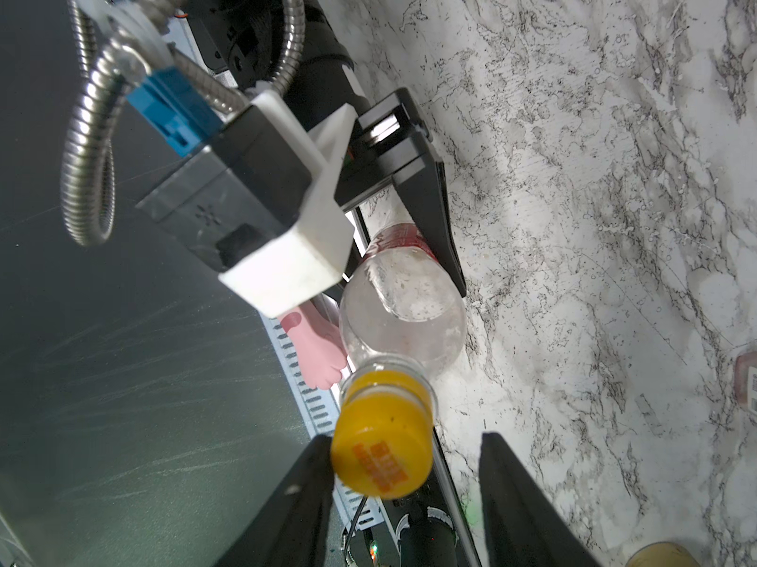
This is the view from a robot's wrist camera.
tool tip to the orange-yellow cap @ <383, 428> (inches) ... 0.9
